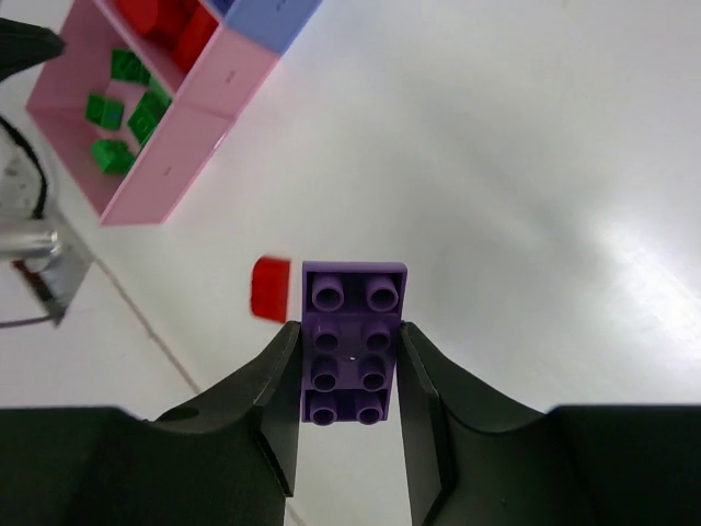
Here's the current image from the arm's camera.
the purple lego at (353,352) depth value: 5.5in
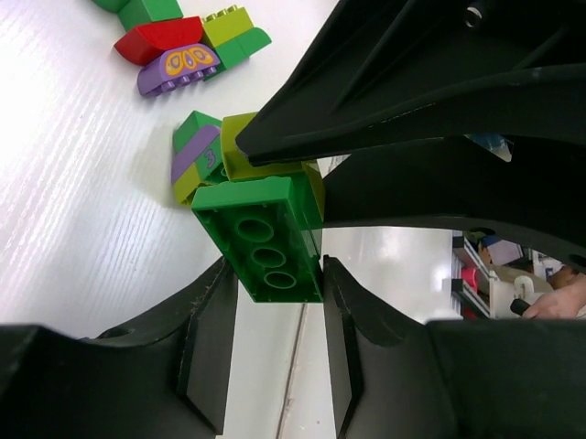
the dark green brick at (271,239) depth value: 5.0in
